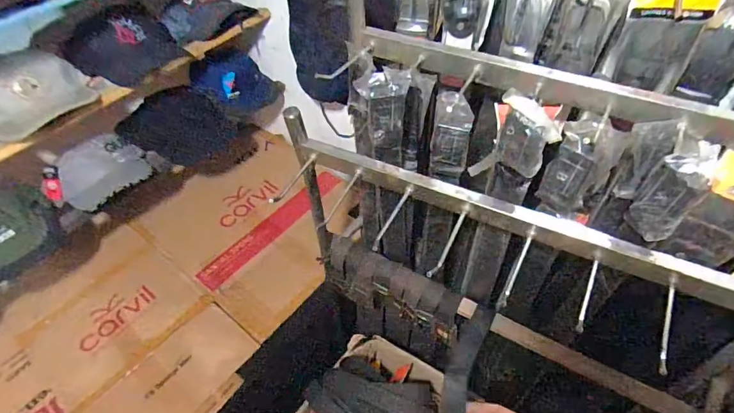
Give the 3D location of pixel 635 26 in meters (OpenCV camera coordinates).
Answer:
(0.297, -0.199, 0.459)

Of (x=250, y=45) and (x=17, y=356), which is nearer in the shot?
(x=17, y=356)

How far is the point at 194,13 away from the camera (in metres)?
0.916

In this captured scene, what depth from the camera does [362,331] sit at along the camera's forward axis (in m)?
0.823

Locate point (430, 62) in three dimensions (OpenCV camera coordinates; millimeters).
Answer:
(79, -178, 514)

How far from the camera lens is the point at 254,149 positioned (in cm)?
127.9

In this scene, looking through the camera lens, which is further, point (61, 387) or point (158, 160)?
point (158, 160)

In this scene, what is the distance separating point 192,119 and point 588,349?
105.8cm

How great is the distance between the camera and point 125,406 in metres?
0.796

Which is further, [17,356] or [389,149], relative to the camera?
[17,356]

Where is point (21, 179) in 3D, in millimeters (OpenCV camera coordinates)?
(-661, -51, 793)

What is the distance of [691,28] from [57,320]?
1.230 meters

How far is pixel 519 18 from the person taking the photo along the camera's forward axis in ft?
1.644

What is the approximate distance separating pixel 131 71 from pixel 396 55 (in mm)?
695

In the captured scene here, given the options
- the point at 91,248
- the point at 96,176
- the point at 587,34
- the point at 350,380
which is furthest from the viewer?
the point at 91,248

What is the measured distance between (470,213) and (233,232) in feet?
2.620

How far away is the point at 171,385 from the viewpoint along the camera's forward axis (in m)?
0.822

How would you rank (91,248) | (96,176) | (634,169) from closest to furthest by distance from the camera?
(634,169), (96,176), (91,248)

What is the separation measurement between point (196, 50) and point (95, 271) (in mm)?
587

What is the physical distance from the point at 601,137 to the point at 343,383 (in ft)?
1.994

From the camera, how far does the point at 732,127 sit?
39.6cm

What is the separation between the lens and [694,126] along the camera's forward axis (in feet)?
1.362

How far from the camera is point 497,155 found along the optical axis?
0.436 metres
